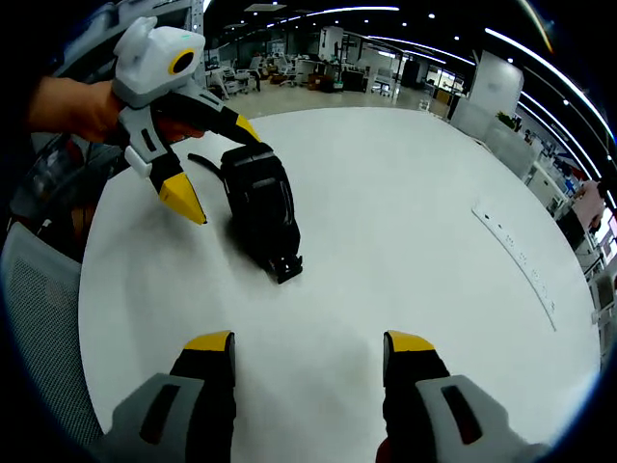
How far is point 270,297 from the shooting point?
159 mm

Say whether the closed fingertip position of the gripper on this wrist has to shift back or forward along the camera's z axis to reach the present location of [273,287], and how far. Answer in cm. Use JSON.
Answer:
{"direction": "forward", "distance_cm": 3.9}

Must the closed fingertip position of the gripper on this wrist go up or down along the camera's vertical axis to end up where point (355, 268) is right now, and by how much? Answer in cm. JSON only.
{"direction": "up", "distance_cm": 3.4}

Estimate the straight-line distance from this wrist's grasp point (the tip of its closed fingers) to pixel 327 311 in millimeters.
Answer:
31

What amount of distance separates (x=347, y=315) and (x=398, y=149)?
0.346m

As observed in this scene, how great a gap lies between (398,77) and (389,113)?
592.6cm

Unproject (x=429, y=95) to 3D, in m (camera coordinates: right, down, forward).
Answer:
(3.451, -4.206, 4.198)

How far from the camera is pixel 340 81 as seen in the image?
367.9cm

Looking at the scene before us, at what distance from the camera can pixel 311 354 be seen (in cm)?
13.3

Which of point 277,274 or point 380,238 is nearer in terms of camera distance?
point 277,274

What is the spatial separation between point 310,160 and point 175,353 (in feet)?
0.960

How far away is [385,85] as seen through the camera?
4195mm

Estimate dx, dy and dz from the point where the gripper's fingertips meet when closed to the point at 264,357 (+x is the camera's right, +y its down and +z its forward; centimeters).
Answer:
(-3.9, 2.6, 0.3)

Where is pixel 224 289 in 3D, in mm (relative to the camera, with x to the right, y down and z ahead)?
(-76, 44, 159)

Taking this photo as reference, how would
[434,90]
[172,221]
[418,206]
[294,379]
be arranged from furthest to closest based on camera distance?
1. [434,90]
2. [418,206]
3. [172,221]
4. [294,379]

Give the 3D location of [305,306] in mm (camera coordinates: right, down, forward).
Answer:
(-6, 55, 157)

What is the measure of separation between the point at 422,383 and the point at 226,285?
0.521 feet

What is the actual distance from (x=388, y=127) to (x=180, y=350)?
0.573 metres

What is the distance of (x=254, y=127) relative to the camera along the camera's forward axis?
0.371 m

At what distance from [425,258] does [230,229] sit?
0.209m

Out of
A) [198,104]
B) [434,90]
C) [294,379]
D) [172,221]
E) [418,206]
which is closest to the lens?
[294,379]

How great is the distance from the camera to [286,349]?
5.27 inches

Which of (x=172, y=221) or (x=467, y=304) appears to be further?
(x=172, y=221)

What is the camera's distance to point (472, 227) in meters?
0.236

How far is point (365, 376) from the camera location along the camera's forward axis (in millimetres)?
123

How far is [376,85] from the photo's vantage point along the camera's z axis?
4.170 metres
